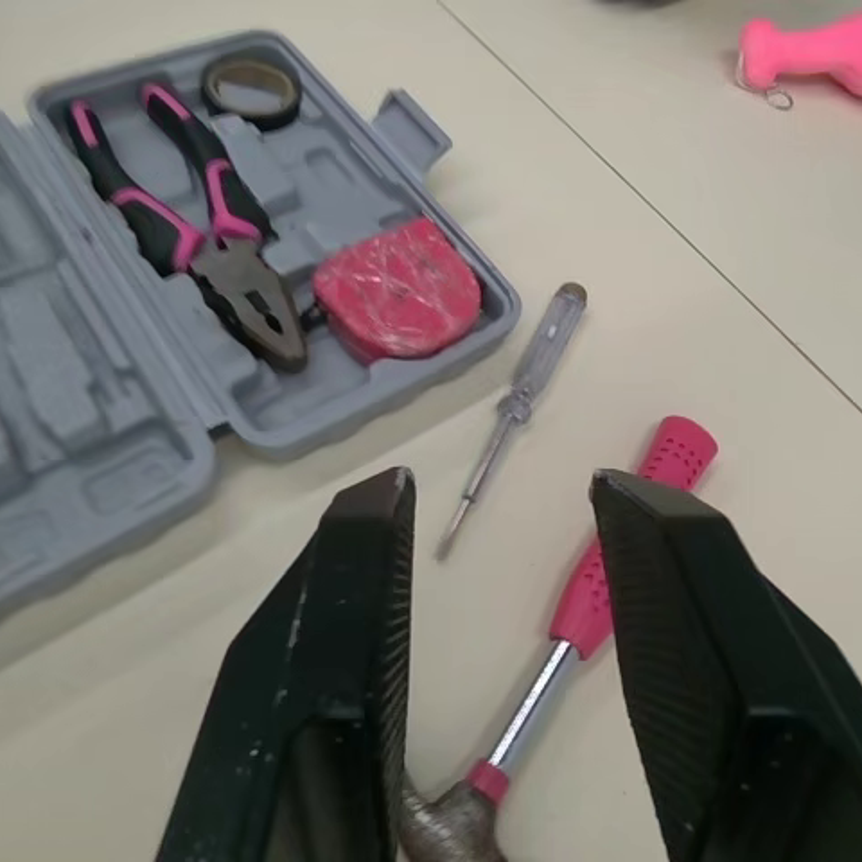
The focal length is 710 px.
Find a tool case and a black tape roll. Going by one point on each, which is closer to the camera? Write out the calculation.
Tool case: pixel (88, 372), depth: about 22.2 cm
Black tape roll: pixel (241, 79), depth: about 29.6 cm
Depths: 22.2 < 29.6
Answer: tool case
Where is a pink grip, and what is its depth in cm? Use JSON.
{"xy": [685, 448], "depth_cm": 25.6}
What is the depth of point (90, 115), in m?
0.273
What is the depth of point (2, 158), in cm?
24.9
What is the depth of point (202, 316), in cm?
23.6
